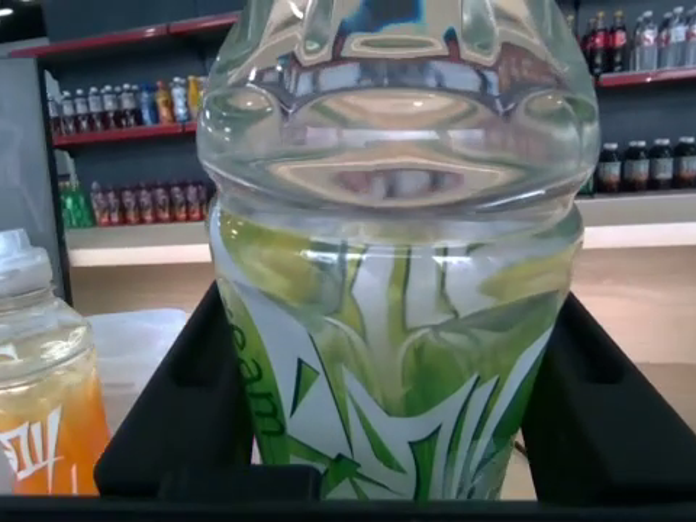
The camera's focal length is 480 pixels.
**Question:** What's the distance to the orange bottle at pixel (29, 392) from the camera position?
**Answer:** 25.5 cm

**Question:** The point at (29, 293) further away than the point at (121, 138)?
**Answer:** no

**Question:** need distance the point at (634, 137) to the orange bottle at pixel (29, 392)
**Answer:** 199.8 cm

**Question:** From the camera, how far is the point at (12, 469)?
**Answer:** 26.3 cm

**Question:** Need the closer of the point at (660, 131) and the point at (0, 89) to the camera.
**Answer:** the point at (0, 89)

**Question:** What's the 3D distance the point at (110, 418) to the point at (0, 89)?
**Answer:** 35.9 cm

**Question:** how far is it the point at (121, 138) to the point at (29, 293)
**Answer:** 189.6 cm

**Question:** What is the depth value of the point at (110, 418)?
**Answer:** 35.0 cm

